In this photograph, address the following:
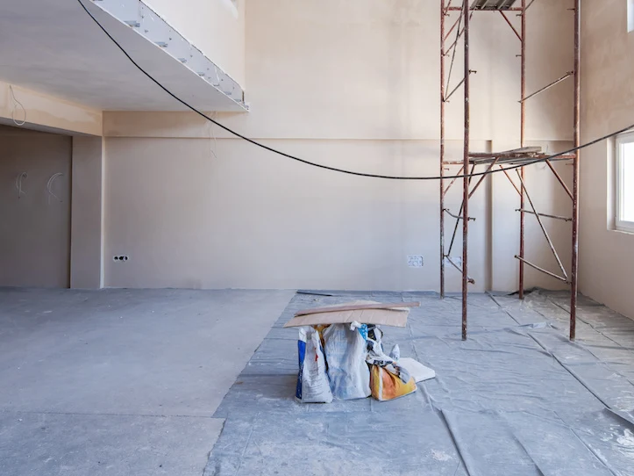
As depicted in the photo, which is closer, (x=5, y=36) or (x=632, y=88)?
(x=5, y=36)

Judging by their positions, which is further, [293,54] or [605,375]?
[293,54]

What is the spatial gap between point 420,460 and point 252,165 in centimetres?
427

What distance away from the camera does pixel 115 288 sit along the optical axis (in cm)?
628

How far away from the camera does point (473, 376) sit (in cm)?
333

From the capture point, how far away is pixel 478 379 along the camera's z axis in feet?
10.7

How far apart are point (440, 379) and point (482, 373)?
1.04 ft

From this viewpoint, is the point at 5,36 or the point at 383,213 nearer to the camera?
the point at 5,36

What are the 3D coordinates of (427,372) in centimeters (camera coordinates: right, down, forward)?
(72, 84, 335)

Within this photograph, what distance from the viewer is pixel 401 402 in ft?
9.75

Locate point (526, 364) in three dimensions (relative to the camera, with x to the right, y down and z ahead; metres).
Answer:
(1.45, 0.84, 3.54)

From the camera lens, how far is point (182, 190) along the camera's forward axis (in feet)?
20.0

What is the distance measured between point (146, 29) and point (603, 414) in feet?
10.9

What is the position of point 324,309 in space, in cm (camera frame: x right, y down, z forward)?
(5, 42, 324)

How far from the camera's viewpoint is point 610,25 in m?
4.71

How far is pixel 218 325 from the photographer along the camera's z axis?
465cm

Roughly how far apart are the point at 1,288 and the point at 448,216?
213 inches

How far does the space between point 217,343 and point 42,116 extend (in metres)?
2.81

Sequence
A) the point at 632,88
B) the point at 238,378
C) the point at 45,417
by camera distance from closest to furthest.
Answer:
the point at 45,417, the point at 238,378, the point at 632,88

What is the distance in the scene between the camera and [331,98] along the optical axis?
228 inches

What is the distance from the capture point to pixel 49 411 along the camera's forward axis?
293 centimetres

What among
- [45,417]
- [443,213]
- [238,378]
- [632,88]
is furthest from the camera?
[443,213]

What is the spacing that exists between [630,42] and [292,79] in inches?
137
